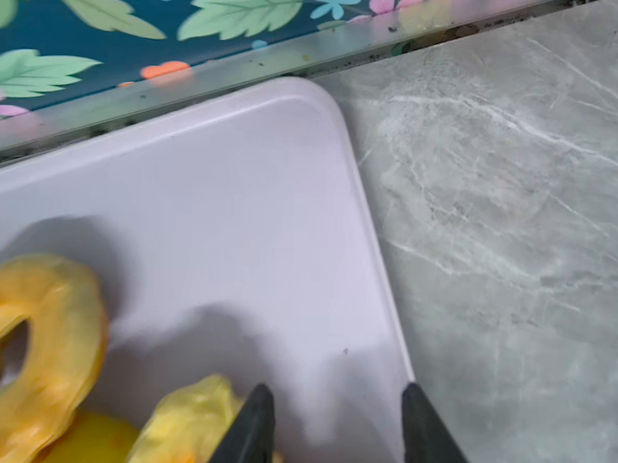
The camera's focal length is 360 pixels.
Input: does the point at (72, 369) sit further than 10 centimetres away from the lens
Options: Yes | No
Output: Yes
Input: does the point at (178, 141) sit further than 13 centimetres away from the lens
Options: No | Yes
Output: Yes
Input: does the point at (271, 331) sit further than 13 centimetres away from the lens
Options: Yes | No
Output: Yes
Input: does the point at (435, 368) sit further than 40 centimetres away from the lens
Options: Yes | No
Output: No
Input: does the point at (436, 226) sit further than 39 centimetres away from the lens
Options: Yes | No
Output: No
Input: does the point at (465, 203) sit further than 8.2 centimetres away from the lens
Options: No | Yes
Output: Yes
Input: Camera distance of the point at (602, 282)?
Options: 33.5 centimetres | 11.2 centimetres | 19.4 centimetres
Output: 19.4 centimetres
